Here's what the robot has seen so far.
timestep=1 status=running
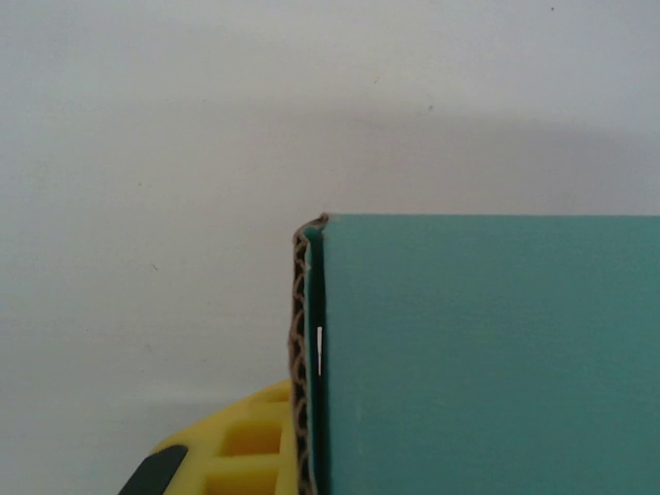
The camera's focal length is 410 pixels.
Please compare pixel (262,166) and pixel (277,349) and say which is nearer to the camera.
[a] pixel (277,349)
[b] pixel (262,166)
[a]
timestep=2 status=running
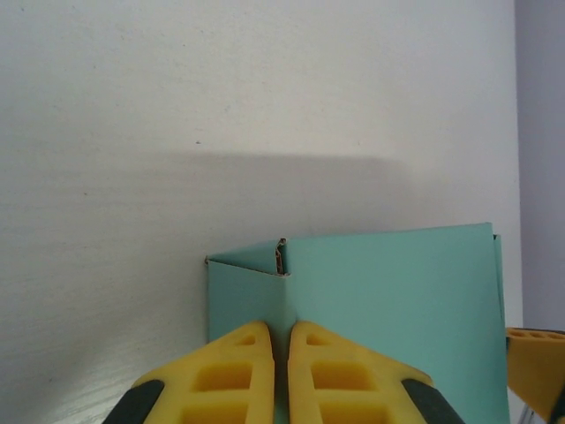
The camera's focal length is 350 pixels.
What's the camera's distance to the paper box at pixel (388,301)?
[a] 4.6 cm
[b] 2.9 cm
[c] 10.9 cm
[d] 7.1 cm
[c]
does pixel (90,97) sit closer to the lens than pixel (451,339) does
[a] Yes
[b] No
[a]
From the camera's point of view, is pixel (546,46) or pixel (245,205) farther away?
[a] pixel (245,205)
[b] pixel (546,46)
[b]
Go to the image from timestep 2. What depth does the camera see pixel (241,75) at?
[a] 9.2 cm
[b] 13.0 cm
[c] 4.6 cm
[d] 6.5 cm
[b]
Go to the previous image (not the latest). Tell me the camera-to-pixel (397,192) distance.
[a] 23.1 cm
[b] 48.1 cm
[a]
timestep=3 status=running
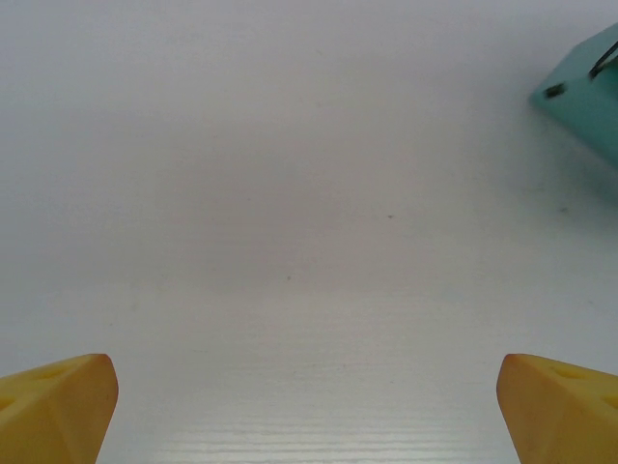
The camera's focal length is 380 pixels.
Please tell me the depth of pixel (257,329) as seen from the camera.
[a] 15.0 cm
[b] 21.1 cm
[b]
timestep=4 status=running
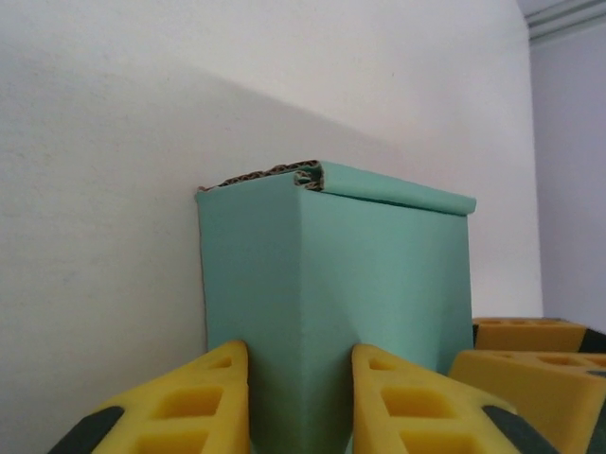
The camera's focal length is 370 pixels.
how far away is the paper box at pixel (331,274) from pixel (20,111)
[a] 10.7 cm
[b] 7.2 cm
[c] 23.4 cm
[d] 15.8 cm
[b]
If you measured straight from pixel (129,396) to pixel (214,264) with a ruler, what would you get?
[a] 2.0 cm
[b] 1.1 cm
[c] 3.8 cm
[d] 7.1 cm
[c]
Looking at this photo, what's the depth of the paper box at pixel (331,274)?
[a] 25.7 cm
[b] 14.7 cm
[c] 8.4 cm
[c]
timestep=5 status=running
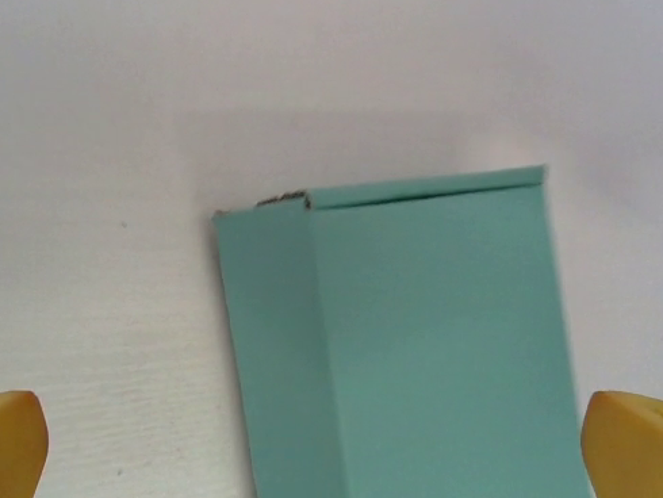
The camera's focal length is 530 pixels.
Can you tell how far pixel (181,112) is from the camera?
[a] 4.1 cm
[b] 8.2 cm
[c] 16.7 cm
[c]
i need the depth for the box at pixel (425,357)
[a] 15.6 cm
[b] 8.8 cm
[a]
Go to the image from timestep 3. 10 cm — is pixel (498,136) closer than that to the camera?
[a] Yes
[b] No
[b]
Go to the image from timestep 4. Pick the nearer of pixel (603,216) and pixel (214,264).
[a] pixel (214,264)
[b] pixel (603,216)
[a]
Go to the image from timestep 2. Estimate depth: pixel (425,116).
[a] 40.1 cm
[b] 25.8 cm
[b]
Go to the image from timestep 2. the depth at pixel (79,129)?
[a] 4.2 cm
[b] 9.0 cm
[b]
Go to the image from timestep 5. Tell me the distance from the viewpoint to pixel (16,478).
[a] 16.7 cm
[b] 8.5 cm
[b]
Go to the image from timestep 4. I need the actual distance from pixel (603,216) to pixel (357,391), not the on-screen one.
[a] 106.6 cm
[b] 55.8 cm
[b]
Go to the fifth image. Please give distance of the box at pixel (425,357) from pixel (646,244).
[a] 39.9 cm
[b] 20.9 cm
[b]
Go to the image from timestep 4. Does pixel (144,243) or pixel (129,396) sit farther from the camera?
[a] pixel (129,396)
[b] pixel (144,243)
[b]
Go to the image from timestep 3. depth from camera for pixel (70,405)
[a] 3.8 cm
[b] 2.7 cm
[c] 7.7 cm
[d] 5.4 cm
[c]
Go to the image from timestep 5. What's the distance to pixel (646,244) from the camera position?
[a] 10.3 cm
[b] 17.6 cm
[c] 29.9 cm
[c]
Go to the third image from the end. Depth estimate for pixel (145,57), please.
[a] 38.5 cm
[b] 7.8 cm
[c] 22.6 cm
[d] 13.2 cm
[c]
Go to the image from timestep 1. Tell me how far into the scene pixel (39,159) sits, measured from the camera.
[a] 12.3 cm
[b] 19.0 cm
[b]
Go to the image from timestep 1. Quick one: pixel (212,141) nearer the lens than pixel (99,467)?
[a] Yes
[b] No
[b]
